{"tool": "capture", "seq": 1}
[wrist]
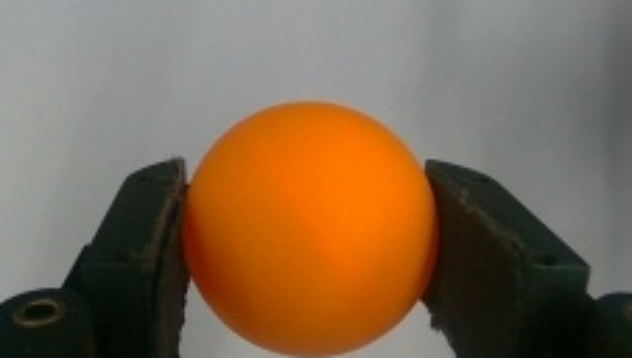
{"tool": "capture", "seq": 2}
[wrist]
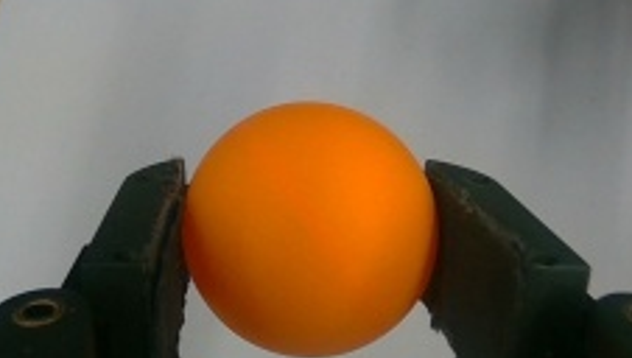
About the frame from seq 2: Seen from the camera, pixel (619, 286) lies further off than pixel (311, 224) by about 248 millimetres.
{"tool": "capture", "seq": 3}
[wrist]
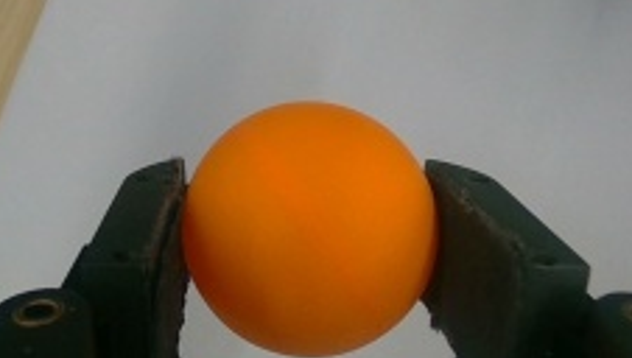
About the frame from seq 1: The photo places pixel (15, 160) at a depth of 302 millimetres.
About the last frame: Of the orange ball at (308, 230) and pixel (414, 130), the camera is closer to the orange ball at (308, 230).
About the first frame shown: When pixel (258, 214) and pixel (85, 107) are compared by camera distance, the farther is pixel (85, 107).
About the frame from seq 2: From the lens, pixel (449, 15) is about 370 millimetres away.
